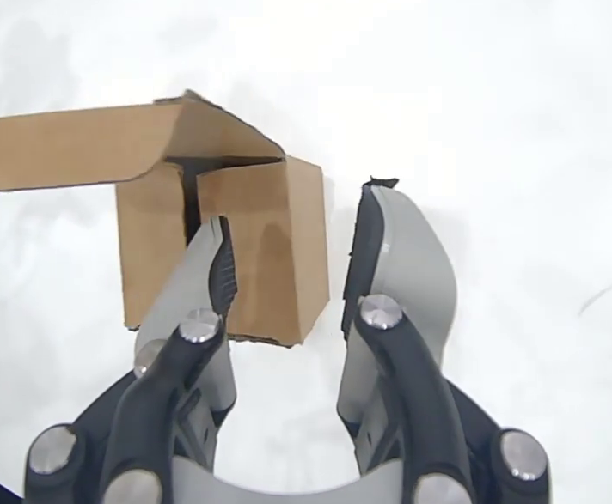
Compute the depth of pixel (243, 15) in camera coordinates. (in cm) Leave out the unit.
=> 24
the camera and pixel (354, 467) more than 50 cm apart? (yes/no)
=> No
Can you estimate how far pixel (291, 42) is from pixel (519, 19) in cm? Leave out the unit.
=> 12
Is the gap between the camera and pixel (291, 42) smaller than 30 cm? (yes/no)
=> Yes
